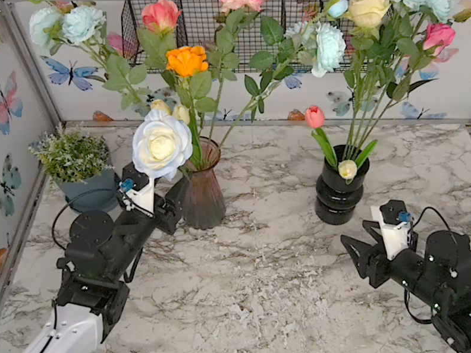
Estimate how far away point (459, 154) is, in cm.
116.4
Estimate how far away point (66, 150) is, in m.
0.934
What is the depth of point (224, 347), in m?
0.859
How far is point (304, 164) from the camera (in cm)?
115.3
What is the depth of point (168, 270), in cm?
95.6
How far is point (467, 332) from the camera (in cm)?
59.3
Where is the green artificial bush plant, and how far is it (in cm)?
(71, 156), 93.5 cm
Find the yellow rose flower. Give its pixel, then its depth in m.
(366, 11), 0.785 m
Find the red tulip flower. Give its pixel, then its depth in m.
(316, 117), 0.823 m
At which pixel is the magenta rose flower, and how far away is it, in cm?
(439, 35), 78.2 cm
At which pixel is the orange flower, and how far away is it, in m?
(187, 60), 0.814 m
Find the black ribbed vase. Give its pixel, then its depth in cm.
(341, 179), 78.7 cm
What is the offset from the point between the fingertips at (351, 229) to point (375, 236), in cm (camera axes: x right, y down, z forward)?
4.2, 1.2, -0.5
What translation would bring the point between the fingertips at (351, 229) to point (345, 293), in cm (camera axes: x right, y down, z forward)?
1.5, 14.9, 12.0
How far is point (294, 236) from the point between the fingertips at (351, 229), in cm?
22.2
